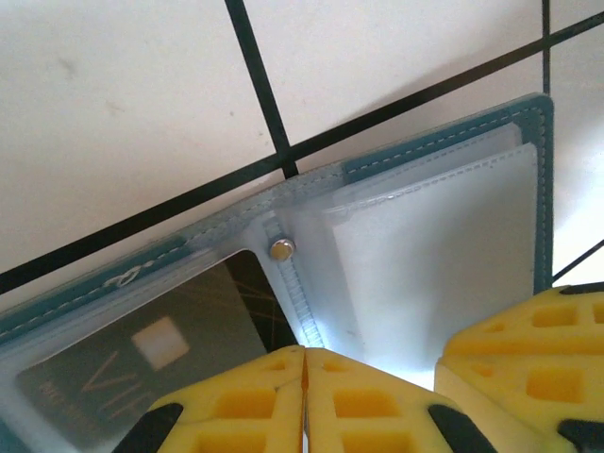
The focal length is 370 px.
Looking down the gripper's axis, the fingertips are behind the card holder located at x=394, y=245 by 1.2 centimetres.
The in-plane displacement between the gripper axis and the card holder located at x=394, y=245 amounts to 2.2 centimetres right and 2.8 centimetres up.
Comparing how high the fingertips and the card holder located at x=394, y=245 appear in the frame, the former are lower.
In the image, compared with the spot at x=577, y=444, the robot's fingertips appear higher.
